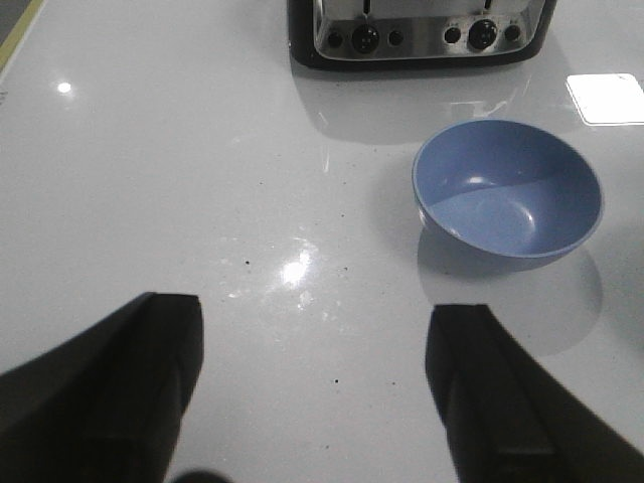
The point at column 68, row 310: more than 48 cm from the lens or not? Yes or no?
no
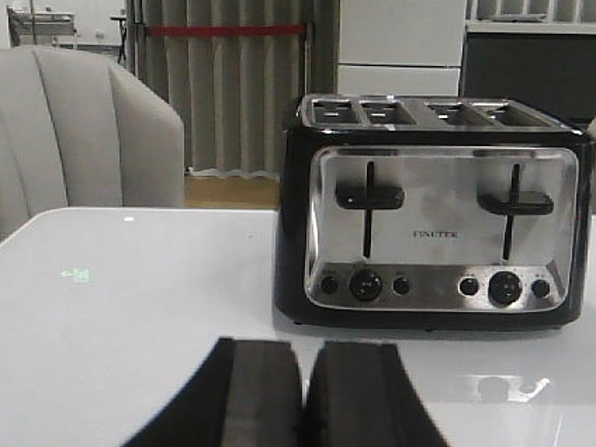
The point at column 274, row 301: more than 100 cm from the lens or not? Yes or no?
no
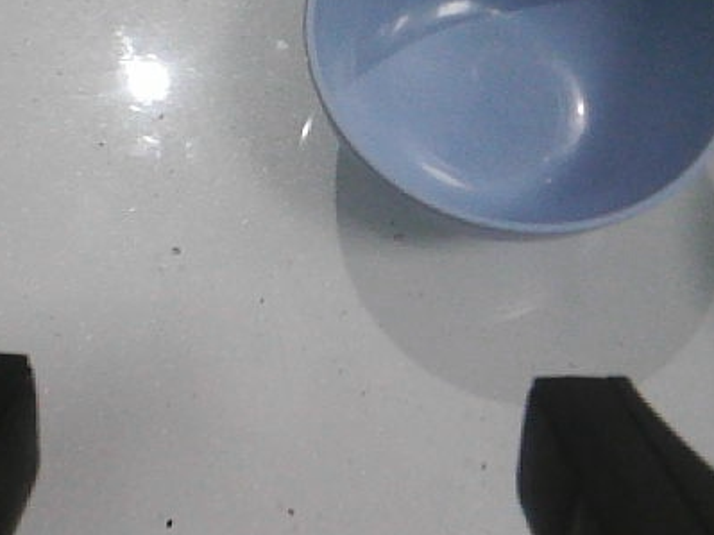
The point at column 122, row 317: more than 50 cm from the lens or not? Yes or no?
no
